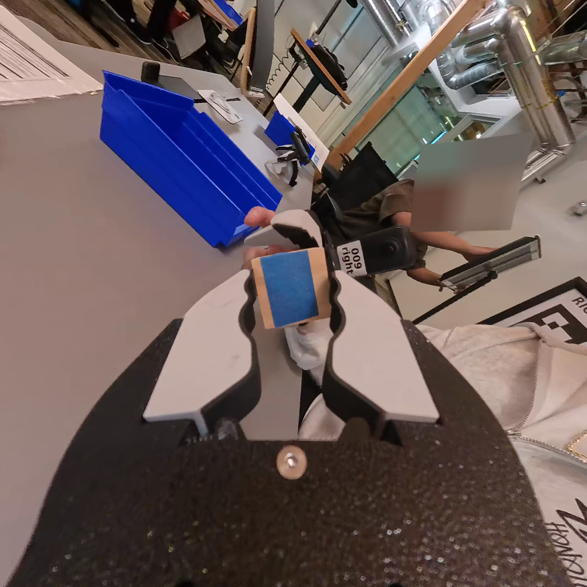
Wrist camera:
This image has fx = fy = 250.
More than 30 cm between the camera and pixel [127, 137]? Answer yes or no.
Yes
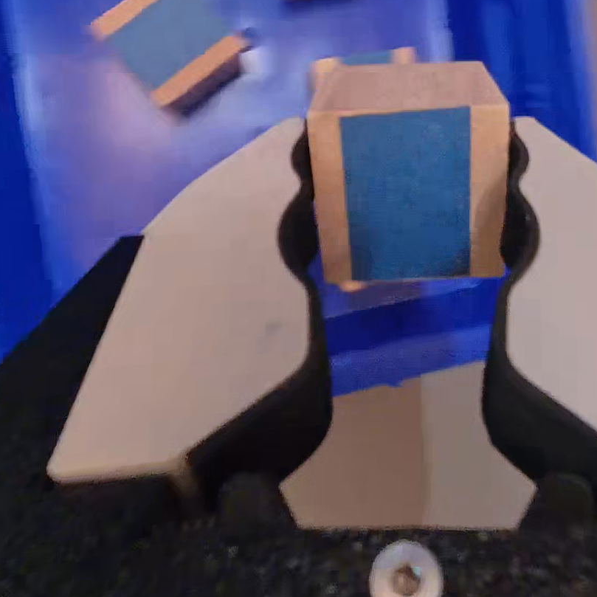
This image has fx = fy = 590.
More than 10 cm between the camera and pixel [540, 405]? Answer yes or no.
No
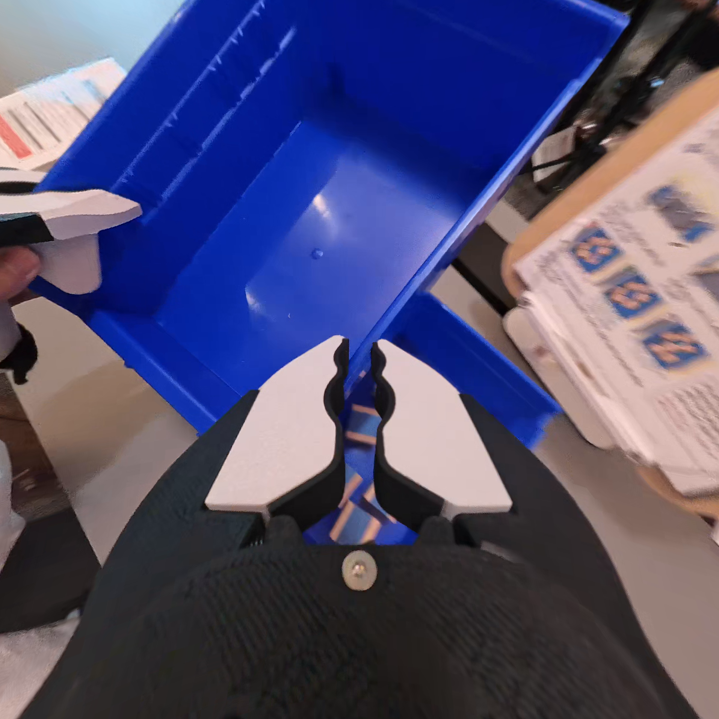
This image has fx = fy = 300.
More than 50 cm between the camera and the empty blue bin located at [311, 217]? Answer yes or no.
No
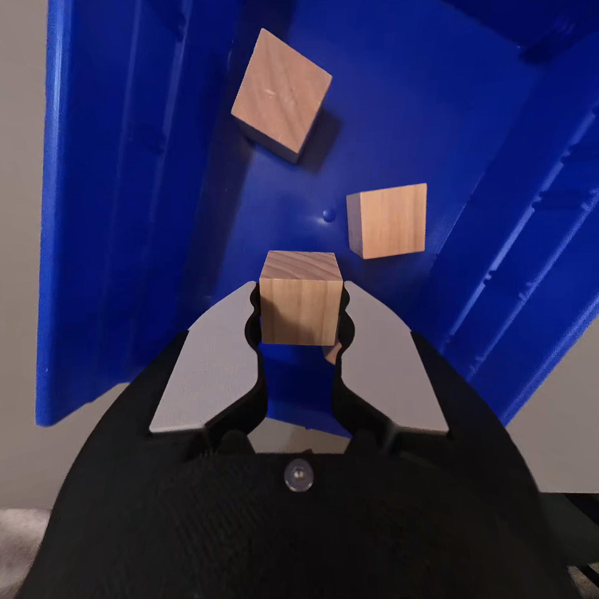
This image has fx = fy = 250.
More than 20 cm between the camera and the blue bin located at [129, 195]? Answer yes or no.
No
